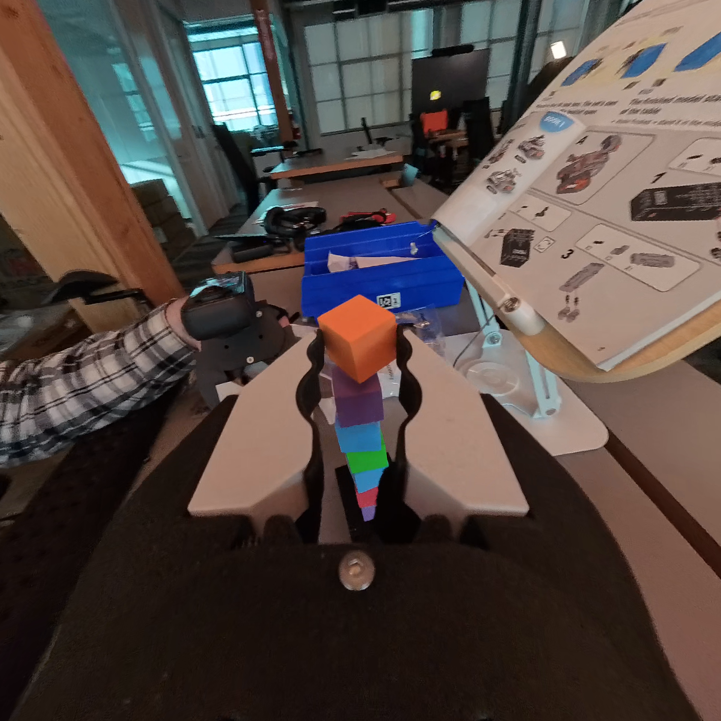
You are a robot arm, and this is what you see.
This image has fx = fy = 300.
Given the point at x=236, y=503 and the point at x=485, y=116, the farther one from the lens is the point at x=485, y=116.
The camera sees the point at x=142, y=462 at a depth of 35.9 cm.
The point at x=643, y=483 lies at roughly 27.8 cm from the camera.
